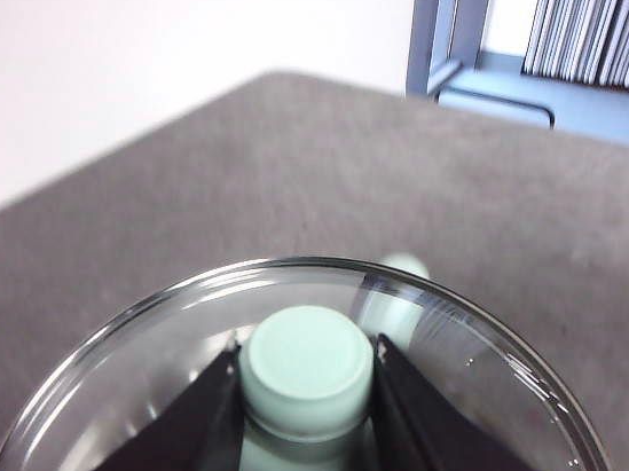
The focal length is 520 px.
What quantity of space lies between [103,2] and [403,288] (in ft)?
1.794

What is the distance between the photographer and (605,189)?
1.917ft

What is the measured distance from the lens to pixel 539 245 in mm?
501

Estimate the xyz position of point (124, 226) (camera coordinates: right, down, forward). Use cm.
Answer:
(-19.0, -0.9, 51.7)

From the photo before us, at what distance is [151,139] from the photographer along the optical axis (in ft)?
2.194

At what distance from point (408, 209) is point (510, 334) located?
0.387 metres

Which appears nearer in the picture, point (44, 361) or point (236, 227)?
point (44, 361)

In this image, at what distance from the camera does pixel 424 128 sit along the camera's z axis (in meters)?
0.705

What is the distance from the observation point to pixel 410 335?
172 millimetres

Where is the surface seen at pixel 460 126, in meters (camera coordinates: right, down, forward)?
(0.198, -0.149, 0.713)

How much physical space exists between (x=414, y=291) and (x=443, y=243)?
0.332 metres

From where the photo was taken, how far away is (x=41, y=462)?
5.46 inches

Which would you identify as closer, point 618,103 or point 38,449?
point 38,449

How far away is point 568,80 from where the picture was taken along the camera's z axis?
293.8 centimetres

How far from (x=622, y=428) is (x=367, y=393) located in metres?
0.319

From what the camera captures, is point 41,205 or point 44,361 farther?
point 41,205

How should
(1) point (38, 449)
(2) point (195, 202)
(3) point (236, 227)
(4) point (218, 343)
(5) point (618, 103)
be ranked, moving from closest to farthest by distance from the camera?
1. (1) point (38, 449)
2. (4) point (218, 343)
3. (3) point (236, 227)
4. (2) point (195, 202)
5. (5) point (618, 103)

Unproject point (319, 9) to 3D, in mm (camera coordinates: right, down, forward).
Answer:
(8, -406, 934)

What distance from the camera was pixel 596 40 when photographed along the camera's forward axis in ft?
9.055

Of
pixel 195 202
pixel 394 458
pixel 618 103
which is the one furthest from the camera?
pixel 618 103

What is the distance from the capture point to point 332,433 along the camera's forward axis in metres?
0.106

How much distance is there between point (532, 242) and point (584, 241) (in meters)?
0.051

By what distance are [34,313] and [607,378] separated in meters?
0.440
